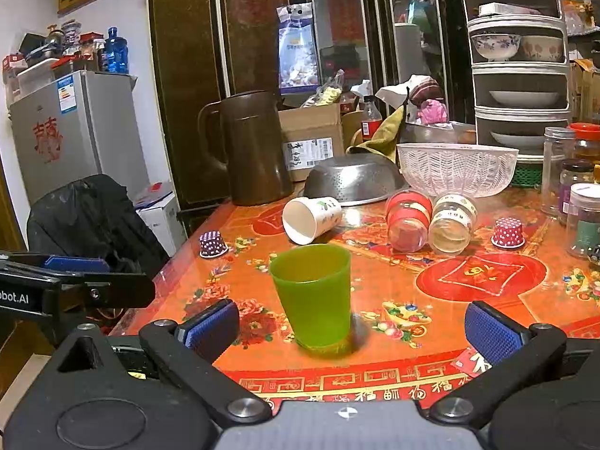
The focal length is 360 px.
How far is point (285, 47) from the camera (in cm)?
119.6
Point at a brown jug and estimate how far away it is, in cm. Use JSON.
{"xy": [252, 137], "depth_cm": 74.6}
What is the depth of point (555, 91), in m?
0.621
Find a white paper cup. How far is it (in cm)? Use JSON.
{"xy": [308, 219], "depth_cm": 52.3}
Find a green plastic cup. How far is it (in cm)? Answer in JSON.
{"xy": [318, 314], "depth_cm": 29.4}
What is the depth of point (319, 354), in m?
0.313
